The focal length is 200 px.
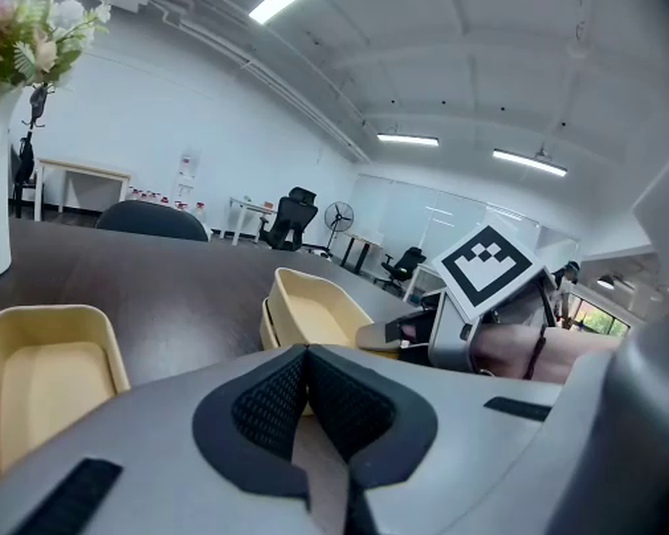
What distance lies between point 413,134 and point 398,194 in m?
1.463

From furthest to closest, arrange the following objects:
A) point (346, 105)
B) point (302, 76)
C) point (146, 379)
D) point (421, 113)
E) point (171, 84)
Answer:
point (346, 105) > point (421, 113) > point (302, 76) > point (171, 84) > point (146, 379)

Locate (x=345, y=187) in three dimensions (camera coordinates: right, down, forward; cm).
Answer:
(30.7, -203.6, 489.0)

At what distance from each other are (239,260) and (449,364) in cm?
46.8

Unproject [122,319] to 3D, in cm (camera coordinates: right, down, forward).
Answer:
(-23.1, 6.7, 14.9)

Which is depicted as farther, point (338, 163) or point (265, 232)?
point (338, 163)

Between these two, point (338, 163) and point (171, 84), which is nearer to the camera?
point (171, 84)

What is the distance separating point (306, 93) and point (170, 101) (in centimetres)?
238.5

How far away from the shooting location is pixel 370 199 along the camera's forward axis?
15.739 ft

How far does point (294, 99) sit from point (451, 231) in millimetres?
3828

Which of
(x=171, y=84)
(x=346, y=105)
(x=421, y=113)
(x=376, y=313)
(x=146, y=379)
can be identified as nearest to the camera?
(x=146, y=379)

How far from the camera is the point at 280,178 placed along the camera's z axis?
339.9cm

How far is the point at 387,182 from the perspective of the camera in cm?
457.9

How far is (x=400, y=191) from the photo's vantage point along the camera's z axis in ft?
14.490

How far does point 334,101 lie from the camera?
3.406 meters

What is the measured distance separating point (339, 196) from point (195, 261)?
485.9cm

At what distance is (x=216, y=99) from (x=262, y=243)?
2473 millimetres

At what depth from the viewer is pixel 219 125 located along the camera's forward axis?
2192 mm

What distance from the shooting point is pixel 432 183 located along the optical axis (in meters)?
4.043

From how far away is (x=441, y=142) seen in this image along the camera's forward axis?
151.41 inches

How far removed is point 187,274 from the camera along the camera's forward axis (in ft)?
0.973

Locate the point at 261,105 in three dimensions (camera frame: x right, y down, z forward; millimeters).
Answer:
(-1118, -2668, 2525)

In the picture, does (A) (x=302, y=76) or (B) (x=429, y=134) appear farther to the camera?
(B) (x=429, y=134)
